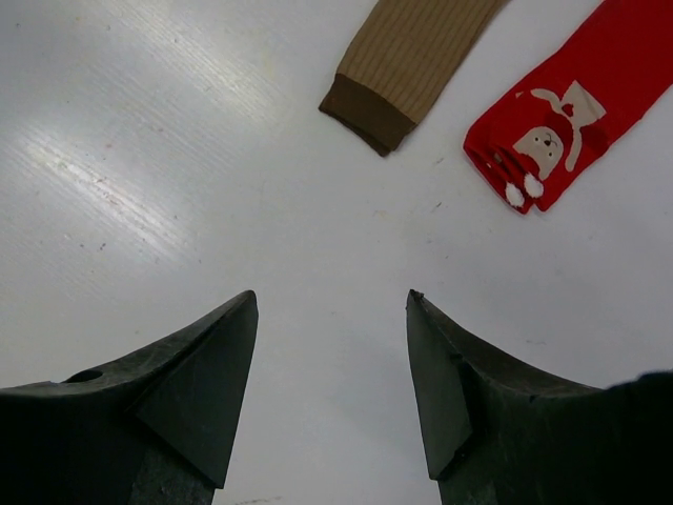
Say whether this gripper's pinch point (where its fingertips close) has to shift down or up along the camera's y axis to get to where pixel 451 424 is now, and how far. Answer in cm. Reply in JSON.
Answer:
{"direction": "down", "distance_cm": 1.8}

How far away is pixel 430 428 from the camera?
108mm

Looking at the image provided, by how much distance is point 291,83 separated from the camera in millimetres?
319

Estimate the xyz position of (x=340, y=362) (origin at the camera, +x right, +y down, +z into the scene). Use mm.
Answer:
(-4, 96, 354)

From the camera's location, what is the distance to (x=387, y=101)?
1.036 ft

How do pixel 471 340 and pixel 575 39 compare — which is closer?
pixel 471 340

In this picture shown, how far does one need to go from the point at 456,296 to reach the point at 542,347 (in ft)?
0.306

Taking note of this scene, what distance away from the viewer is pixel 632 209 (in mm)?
351

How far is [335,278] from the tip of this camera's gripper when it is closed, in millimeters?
194

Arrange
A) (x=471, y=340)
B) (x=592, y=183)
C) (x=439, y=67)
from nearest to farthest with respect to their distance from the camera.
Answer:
(x=471, y=340), (x=439, y=67), (x=592, y=183)

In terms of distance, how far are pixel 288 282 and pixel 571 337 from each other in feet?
0.832

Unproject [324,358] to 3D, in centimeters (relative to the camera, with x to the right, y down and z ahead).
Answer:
(-1.8, 9.2, 35.2)

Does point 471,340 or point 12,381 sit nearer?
point 471,340

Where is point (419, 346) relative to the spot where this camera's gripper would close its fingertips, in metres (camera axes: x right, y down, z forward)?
(0.027, 0.010, -0.027)

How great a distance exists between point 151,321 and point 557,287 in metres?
0.345

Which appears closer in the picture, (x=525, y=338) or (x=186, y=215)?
(x=186, y=215)

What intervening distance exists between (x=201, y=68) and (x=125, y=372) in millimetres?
294

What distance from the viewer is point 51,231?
323 mm

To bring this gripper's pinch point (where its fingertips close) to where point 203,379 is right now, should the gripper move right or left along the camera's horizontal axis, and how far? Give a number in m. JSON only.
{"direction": "left", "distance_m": 0.027}

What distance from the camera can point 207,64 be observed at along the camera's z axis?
0.313m

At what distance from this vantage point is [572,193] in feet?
1.132

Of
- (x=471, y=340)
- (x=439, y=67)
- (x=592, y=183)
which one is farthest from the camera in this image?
(x=592, y=183)

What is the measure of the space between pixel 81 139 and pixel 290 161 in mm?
161

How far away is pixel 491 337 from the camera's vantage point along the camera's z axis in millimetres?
359

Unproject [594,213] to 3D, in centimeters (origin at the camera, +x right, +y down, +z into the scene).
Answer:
(21.2, -3.2, 34.9)

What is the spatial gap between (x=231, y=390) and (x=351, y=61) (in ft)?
0.880

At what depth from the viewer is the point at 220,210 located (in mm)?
329
